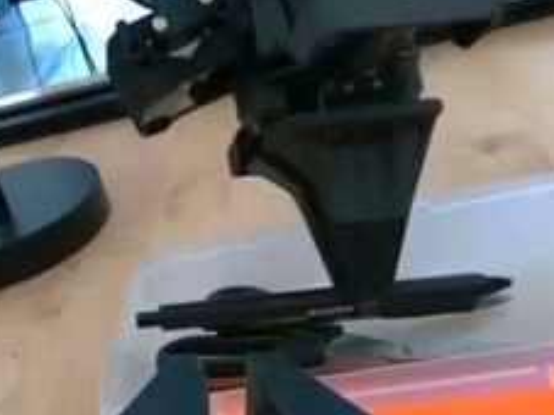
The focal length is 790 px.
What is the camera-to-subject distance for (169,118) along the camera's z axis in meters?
0.33

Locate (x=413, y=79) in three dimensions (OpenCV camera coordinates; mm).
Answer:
(47, -45, 295)

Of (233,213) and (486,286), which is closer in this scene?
(486,286)

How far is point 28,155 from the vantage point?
694 millimetres

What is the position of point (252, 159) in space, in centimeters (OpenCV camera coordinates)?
(-1.1, -1.9, 31.7)

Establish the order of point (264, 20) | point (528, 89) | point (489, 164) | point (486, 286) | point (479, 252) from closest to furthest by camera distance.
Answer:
point (264, 20) → point (486, 286) → point (479, 252) → point (489, 164) → point (528, 89)

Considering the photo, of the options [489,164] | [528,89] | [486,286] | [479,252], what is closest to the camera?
[486,286]

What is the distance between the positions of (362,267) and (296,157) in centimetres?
4.9

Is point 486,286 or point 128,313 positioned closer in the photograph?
point 486,286

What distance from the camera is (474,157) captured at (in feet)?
1.64

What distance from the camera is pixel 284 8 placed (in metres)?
0.30

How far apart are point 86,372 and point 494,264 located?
20.3cm

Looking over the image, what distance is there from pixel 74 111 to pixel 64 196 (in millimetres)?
216

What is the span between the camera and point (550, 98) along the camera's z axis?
0.55m

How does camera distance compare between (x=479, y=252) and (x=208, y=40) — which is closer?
(x=208, y=40)

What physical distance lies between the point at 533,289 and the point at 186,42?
18.9 cm

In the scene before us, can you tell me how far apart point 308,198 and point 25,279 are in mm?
253

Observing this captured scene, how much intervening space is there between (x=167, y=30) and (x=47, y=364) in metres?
0.20

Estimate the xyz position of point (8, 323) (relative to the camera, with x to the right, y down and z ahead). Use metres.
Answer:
(-0.157, 0.068, 0.441)

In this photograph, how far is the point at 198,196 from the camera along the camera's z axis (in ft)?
1.76

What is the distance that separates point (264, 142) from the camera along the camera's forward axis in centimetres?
30.6

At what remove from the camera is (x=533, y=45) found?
64.4cm

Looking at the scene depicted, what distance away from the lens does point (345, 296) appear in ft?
1.03
